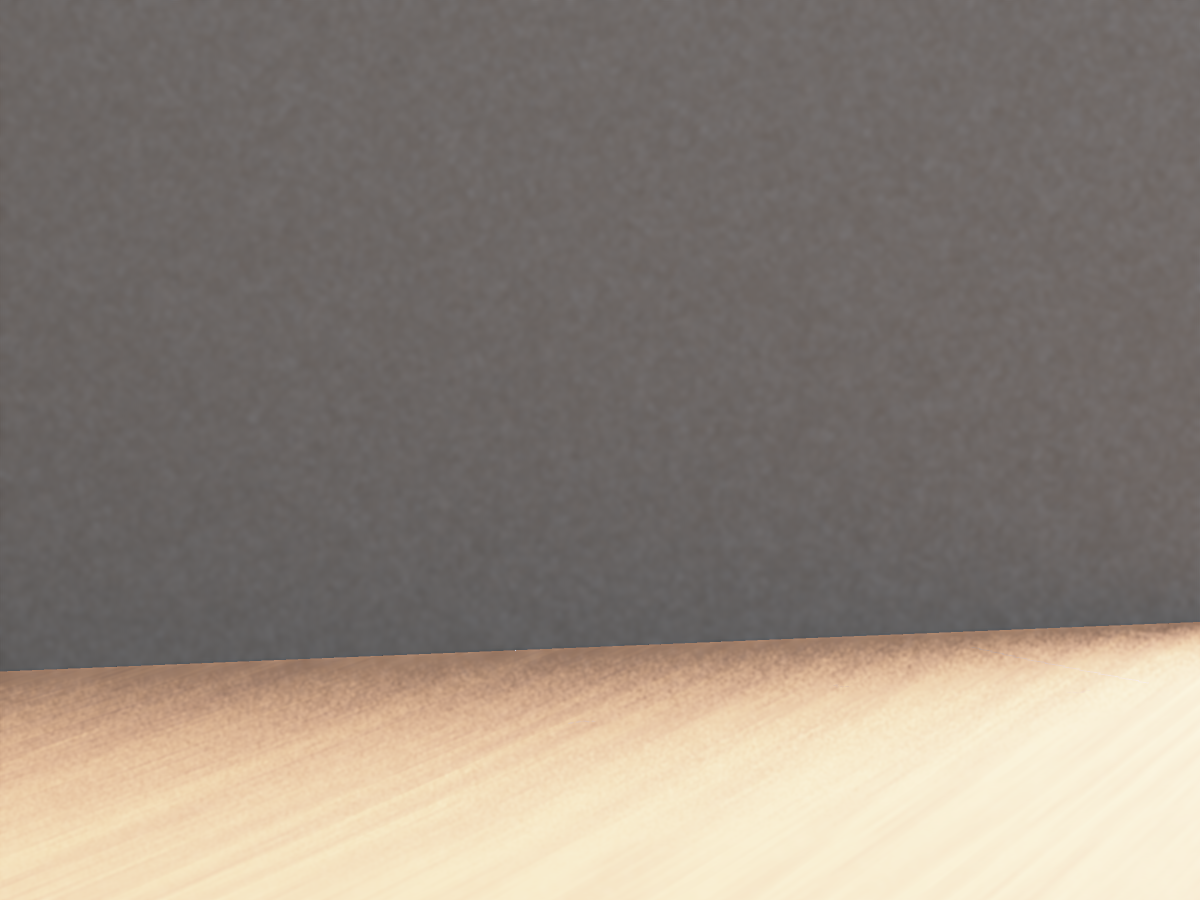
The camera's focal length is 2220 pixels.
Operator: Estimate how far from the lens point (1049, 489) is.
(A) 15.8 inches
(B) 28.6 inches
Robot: A
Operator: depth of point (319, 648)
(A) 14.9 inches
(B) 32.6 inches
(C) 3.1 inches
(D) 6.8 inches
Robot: A
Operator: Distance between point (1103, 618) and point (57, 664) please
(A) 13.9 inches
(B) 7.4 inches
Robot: B
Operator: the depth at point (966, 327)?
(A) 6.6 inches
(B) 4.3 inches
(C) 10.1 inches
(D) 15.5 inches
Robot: D
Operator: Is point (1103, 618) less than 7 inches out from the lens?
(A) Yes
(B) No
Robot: B
